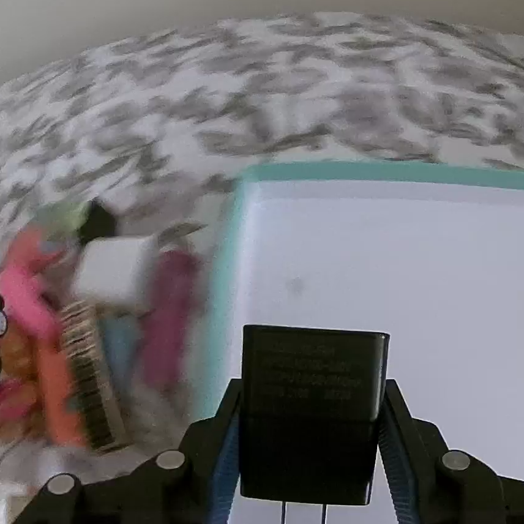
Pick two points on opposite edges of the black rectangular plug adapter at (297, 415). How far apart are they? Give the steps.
Actual span: about 3.7 cm
Edges: (240, 412), (377, 420)
Span in pixels = sqrt((377 - 240)^2 + (420 - 412)^2) = 137 px
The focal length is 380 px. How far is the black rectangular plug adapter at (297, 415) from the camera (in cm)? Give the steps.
Depth = focal length * actual span / span in pixels = 380 * 3.7 / 137 = 10.3 cm
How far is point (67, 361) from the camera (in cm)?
17.5
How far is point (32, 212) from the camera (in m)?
0.251
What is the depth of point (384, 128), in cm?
25.5
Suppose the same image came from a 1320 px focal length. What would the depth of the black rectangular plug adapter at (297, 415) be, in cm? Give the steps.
Depth = focal length * actual span / span in pixels = 1320 * 3.7 / 137 = 35.6 cm
